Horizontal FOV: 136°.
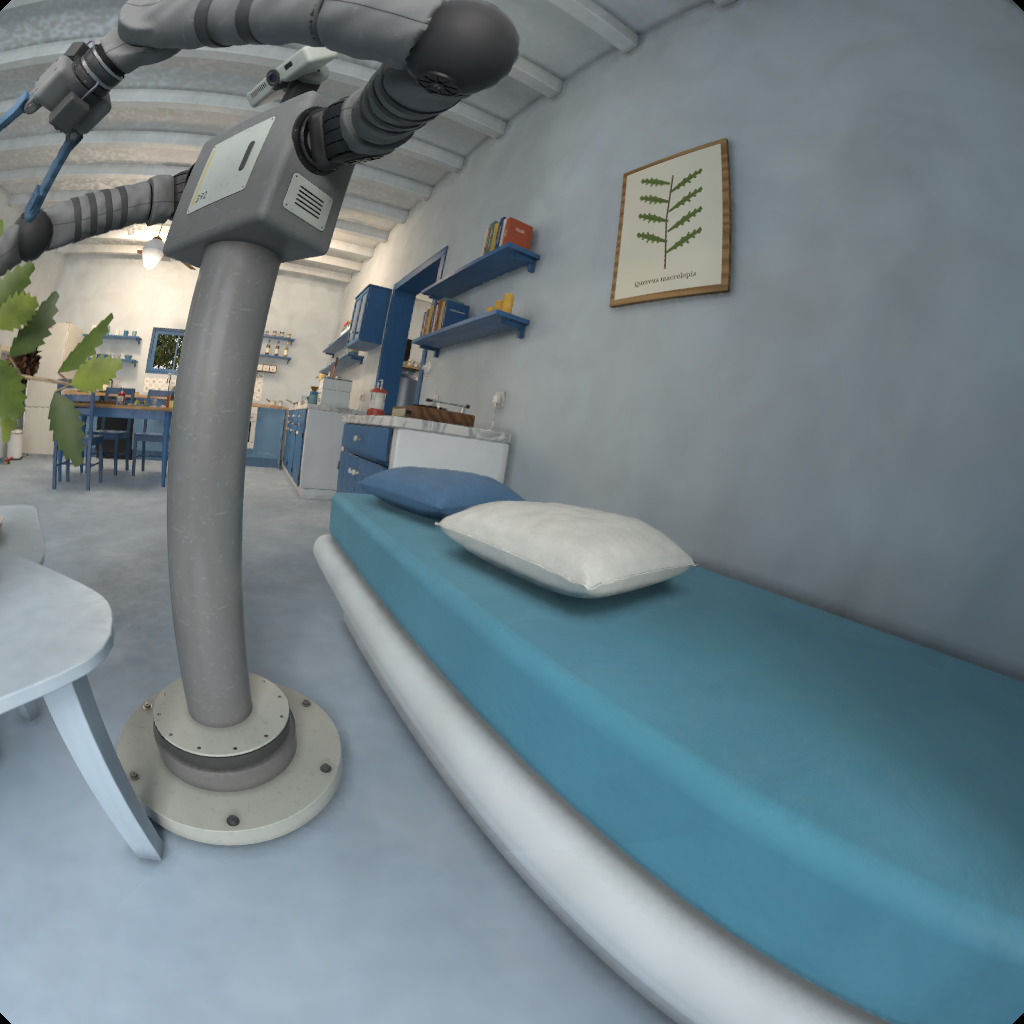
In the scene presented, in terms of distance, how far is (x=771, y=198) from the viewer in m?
0.90

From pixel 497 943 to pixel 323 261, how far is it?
258.22 inches

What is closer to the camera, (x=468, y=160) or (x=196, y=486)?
(x=196, y=486)

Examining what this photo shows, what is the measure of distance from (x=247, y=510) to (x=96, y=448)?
12.520ft

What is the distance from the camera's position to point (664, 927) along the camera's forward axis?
0.840ft

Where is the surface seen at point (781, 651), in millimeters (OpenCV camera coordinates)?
(429, 222, 570)

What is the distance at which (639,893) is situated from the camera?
0.983ft

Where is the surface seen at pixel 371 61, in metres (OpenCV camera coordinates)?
(-0.866, -2.778, 1.508)

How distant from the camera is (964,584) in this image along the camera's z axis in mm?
552

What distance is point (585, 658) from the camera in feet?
1.65

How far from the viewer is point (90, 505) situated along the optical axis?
82.99 inches

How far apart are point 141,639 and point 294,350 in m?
6.03

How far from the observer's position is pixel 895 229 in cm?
61.3

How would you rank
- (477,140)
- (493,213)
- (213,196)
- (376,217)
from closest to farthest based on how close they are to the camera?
1. (213,196)
2. (493,213)
3. (477,140)
4. (376,217)

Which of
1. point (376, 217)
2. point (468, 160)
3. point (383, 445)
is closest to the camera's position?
point (383, 445)

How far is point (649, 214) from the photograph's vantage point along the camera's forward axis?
4.168 feet

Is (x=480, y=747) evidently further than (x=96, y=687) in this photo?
No

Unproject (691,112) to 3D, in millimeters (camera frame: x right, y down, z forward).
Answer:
(699, -1556, 1062)

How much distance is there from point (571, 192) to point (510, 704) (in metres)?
2.11

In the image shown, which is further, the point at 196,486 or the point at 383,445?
the point at 383,445

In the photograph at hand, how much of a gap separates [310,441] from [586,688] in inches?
154.31

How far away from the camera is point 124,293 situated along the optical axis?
3.96m

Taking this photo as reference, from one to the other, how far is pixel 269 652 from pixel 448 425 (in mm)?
1125
